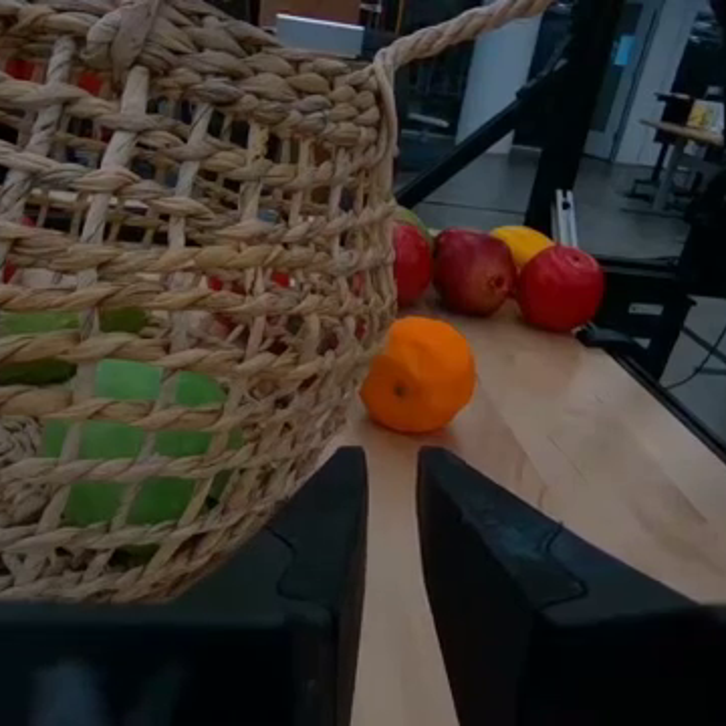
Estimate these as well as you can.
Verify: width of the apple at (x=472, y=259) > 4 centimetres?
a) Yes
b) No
a
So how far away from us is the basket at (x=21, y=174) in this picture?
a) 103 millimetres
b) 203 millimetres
a
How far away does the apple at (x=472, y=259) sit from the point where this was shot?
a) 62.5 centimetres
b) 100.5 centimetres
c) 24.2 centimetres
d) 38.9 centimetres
a
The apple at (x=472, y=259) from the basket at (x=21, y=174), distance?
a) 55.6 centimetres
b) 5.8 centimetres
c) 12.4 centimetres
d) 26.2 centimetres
a
